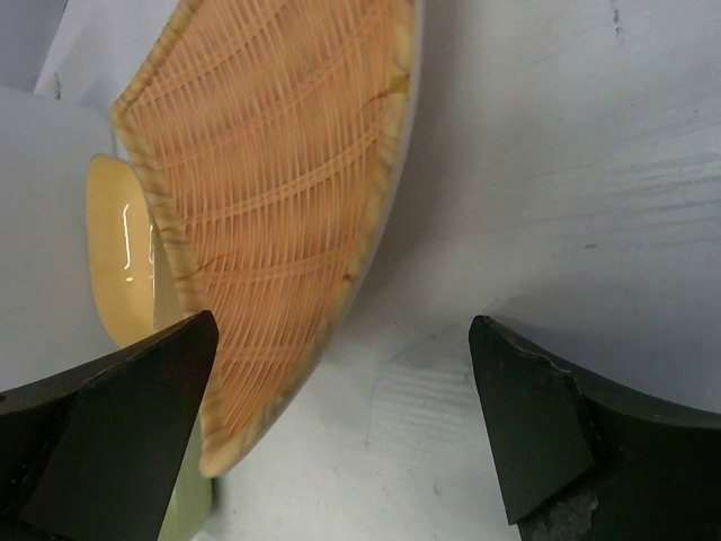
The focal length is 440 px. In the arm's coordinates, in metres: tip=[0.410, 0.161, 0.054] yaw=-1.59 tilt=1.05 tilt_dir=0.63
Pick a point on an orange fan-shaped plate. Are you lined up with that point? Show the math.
Orange fan-shaped plate: pixel (269, 169)
Spot straight below the gripper: (342, 326)
Offset right in the picture ≈ -0.080 m
Offset up in the picture ≈ 0.060 m
Picture right, in the arm's axes = (cos(yaw), sin(yaw)) = (cos(-1.59), sin(-1.59)) = (-0.019, -1.000)
Picture up, in the arm's axes = (-sin(yaw), cos(yaw)) = (1.000, -0.019)
Move = offset right × picture right + offset up × picture up = -0.080 × (-0.019, -1.000) + 0.060 × (1.000, -0.019) = (0.062, 0.079) m
New position = tip + move = (0.410, 0.161) + (0.062, 0.079) = (0.472, 0.240) m
Length of the move = √(0.062² + 0.079²) = 0.100 m
Lined up (within 0.02 m)? 0.100 ≥ 0.02, so no
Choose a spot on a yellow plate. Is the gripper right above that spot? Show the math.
Yellow plate: pixel (117, 247)
Spot straight below the gripper: (342, 326)
Offset right in the picture ≈ -0.295 m
Offset up in the picture ≈ 0.012 m
Picture right, in the arm's axes = (cos(yaw), sin(yaw)) = (cos(-1.59), sin(-1.59)) = (-0.019, -1.000)
Picture up, in the arm's axes = (-sin(yaw), cos(yaw)) = (1.000, -0.019)
Move = offset right × picture right + offset up × picture up = -0.295 × (-0.019, -1.000) + 0.012 × (1.000, -0.019) = (0.018, 0.295) m
New position = tip + move = (0.410, 0.161) + (0.018, 0.295) = (0.428, 0.456) m
Length of the move = √(0.018² + 0.295²) = 0.296 m
Lined up (within 0.02 m)? 0.296 ≥ 0.02, so no
